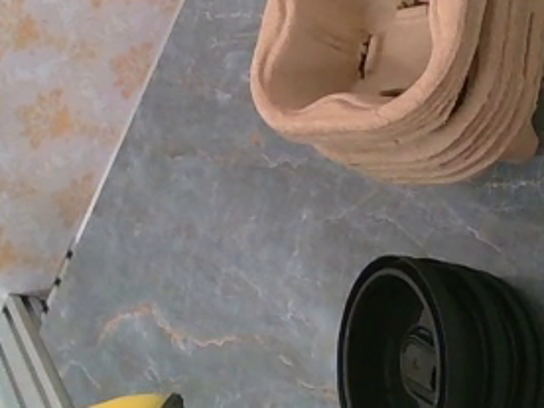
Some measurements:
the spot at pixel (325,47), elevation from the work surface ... 94 millimeters
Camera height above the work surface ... 308 millimeters
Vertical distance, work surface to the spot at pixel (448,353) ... 76 millimeters
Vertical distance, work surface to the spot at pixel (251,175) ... 0 millimeters
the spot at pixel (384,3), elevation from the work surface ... 72 millimeters
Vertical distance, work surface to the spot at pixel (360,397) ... 47 millimeters
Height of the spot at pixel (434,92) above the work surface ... 107 millimeters
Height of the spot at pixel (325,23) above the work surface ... 96 millimeters
